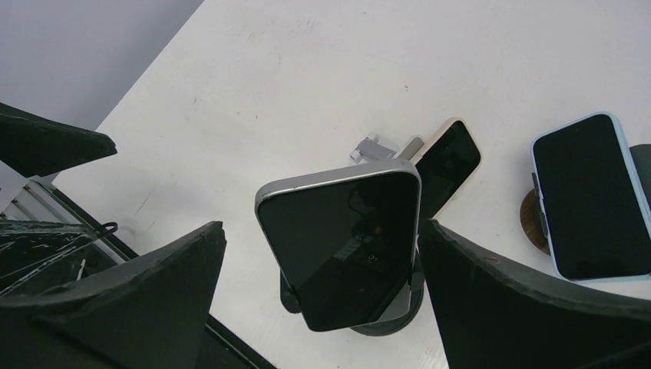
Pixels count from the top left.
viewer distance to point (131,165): 0.56 meters.
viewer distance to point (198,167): 0.52 meters.
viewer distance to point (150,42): 0.67 meters.
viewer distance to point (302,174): 0.47 meters.
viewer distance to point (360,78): 0.52 meters.
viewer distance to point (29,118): 0.24 meters.
